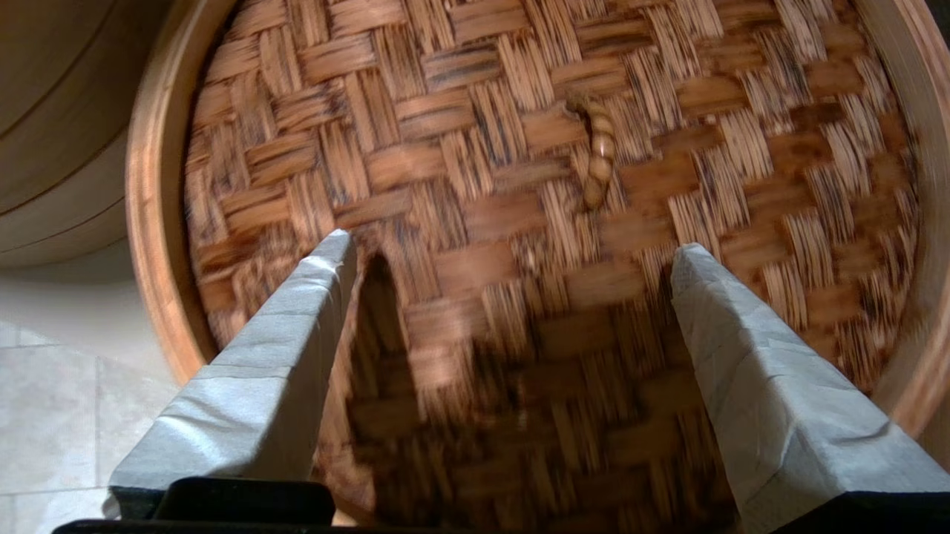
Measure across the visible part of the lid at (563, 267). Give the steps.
Physical size ≈ 23.5 cm
Edge pixels: (194, 267), (919, 267)
Apparent size = 919 − 194 = 725 px
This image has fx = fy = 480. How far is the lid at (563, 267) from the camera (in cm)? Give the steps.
Distance = focal length × physical size ÷ apparent size = 480 × 23.5 ÷ 725 = 15.6 cm
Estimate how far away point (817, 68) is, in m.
0.158
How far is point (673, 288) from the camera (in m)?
0.149
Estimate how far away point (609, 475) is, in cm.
14.8
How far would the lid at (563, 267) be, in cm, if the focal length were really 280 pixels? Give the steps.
Distance = focal length × physical size ÷ apparent size = 280 × 23.5 ÷ 725 = 9.1 cm
